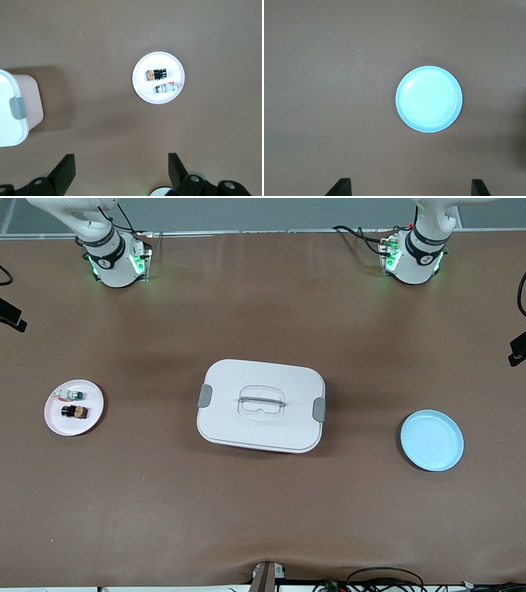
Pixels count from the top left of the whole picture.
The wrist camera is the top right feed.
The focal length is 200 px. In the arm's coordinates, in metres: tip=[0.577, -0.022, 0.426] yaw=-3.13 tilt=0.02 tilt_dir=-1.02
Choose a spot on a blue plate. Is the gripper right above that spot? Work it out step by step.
Blue plate: at (429, 98)
Where the gripper would land: (422, 124)
Offset right in the picture ~ 0.024 m
Offset up in the picture ~ 0.075 m
Picture right, in the arm's axes = (cos(yaw), sin(yaw)) = (cos(-3.13), sin(-3.13)) = (-1.000, -0.012)
Picture up, in the arm's axes = (-sin(yaw), cos(yaw)) = (0.012, -1.000)
Move = offset right * picture right + offset up * picture up = 0.024 * (-1.000, -0.012) + 0.075 * (0.012, -1.000) = (-0.023, -0.075) m
New position = tip + move = (0.577, -0.022) + (-0.023, -0.075) = (0.554, -0.097) m
Length of the move = sqrt((-0.023)**2 + (-0.075)**2) = 0.078 m
Lined up (within 0.02 m)? 0.078 >= 0.02, so no
